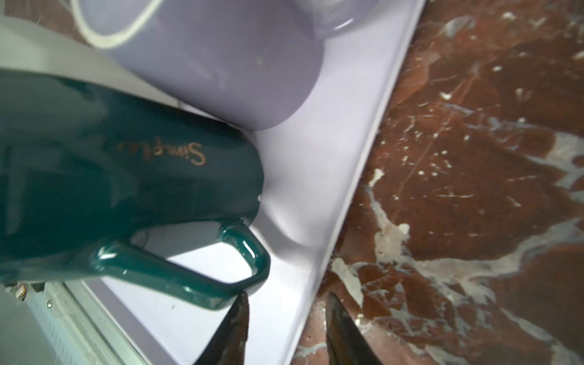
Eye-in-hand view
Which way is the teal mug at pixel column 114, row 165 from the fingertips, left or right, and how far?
left by 0.059 meters

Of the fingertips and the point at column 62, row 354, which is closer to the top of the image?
the fingertips

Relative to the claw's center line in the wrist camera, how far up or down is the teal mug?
up by 0.062 meters

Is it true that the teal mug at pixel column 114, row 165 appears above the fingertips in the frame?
yes

